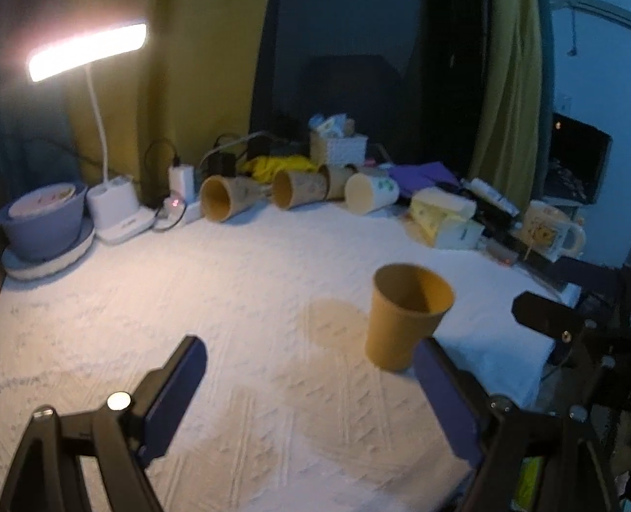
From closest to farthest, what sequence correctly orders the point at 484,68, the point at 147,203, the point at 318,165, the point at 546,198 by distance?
the point at 147,203 < the point at 318,165 < the point at 484,68 < the point at 546,198

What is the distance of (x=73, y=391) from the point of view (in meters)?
0.17

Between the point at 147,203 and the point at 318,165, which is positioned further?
the point at 318,165

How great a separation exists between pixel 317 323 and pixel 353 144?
0.43 metres

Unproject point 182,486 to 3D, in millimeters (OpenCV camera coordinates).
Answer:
(-87, 153, 139)

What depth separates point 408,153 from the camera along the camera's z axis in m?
1.14

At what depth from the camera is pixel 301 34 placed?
0.56 metres

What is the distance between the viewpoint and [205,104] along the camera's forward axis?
0.46 metres

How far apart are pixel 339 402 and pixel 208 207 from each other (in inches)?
14.89

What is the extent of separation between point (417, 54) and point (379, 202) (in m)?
0.85

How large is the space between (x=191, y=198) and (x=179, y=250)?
12.1 cm

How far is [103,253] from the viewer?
35.8 centimetres

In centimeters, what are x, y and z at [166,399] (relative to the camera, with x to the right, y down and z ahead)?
(-4.7, 4.5, 7.8)

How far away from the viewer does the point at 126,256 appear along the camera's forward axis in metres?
0.36

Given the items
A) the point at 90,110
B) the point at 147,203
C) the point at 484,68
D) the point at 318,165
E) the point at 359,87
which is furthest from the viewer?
the point at 484,68

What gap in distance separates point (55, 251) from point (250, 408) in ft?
1.17

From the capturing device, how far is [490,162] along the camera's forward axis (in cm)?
101.1

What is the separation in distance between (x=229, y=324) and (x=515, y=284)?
39.8 cm

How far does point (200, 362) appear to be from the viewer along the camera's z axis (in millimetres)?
109

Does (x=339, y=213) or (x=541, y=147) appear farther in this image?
(x=541, y=147)

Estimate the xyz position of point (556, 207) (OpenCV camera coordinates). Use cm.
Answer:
(107.1, -22.3, 99.6)

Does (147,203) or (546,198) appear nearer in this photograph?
(147,203)

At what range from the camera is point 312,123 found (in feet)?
1.96
